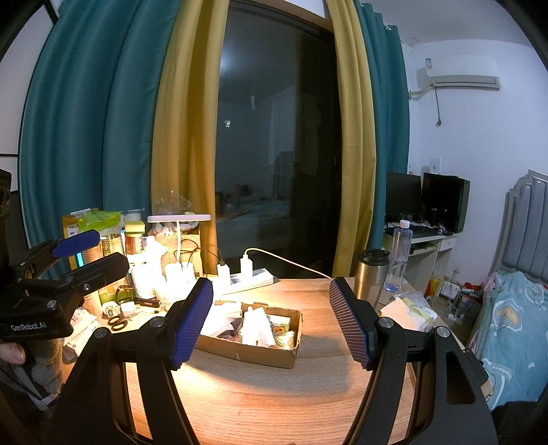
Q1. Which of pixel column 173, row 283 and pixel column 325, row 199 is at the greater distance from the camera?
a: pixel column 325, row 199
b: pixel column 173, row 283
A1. a: pixel column 325, row 199

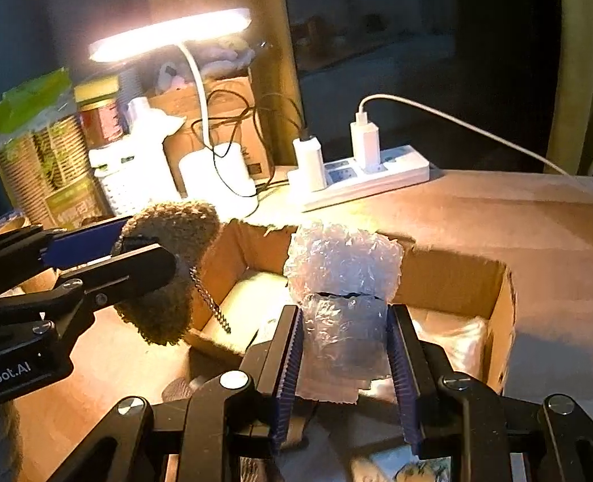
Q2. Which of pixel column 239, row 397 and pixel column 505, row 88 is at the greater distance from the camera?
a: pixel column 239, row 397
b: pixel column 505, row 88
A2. b: pixel column 505, row 88

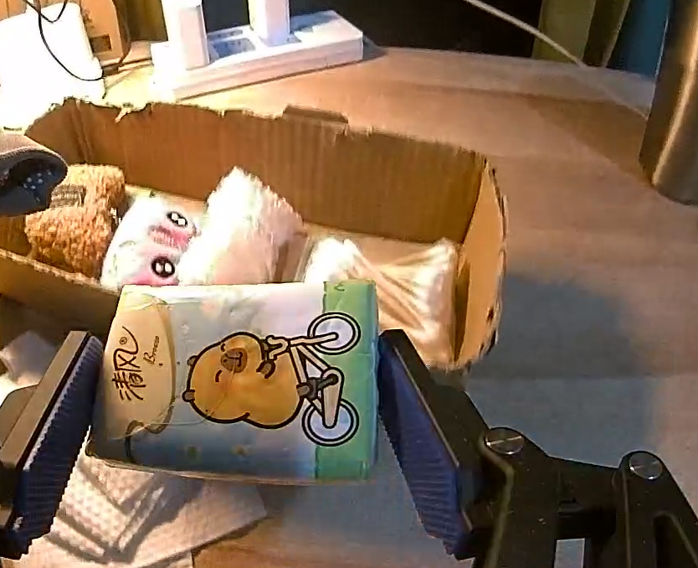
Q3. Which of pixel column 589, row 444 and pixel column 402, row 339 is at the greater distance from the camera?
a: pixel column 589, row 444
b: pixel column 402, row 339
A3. a: pixel column 589, row 444

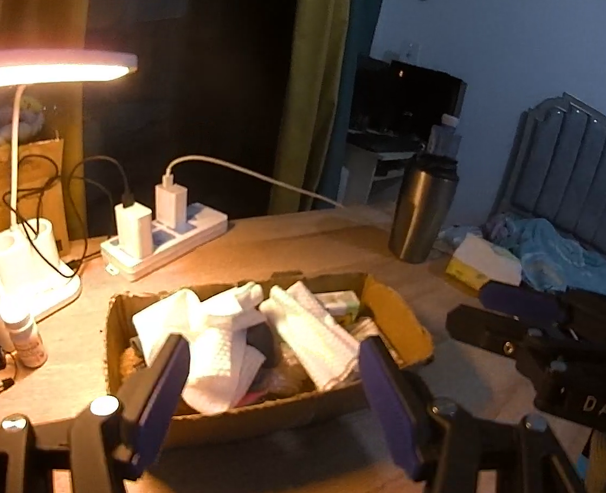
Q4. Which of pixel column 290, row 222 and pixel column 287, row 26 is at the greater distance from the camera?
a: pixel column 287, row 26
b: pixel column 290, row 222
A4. a: pixel column 287, row 26

